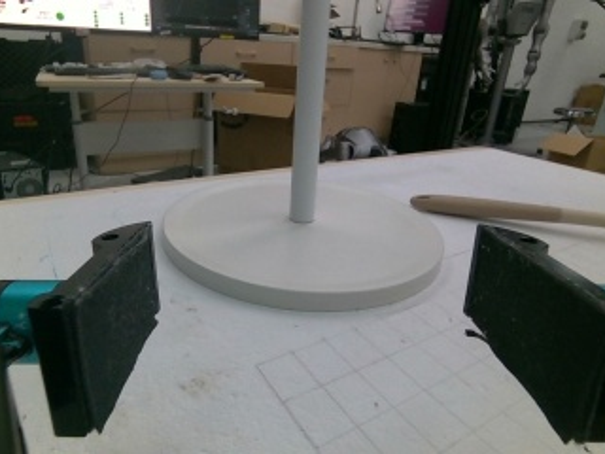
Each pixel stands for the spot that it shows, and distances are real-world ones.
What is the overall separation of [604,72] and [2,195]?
17.495 feet

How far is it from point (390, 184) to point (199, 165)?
6.163ft

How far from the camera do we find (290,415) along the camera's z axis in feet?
0.53

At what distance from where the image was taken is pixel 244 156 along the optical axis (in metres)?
2.33

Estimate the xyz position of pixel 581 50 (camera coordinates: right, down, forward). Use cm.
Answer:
(280.0, -178.5, 432.3)

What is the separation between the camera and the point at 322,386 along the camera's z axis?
17.6 cm

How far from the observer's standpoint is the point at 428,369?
193 millimetres

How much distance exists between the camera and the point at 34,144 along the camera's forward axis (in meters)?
2.12

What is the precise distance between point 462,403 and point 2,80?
3.13 m

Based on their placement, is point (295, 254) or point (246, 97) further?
point (246, 97)

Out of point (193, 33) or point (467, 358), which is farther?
point (193, 33)

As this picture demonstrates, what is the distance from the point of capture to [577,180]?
0.56 metres

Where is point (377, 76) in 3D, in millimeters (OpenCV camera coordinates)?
(533, -1087, 2998)

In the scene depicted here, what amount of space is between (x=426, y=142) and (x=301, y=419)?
1.48m

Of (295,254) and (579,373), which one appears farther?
(295,254)

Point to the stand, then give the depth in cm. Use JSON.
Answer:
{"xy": [301, 239], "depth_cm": 28.6}

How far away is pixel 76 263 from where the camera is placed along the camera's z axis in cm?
24.8

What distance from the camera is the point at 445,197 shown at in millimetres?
386
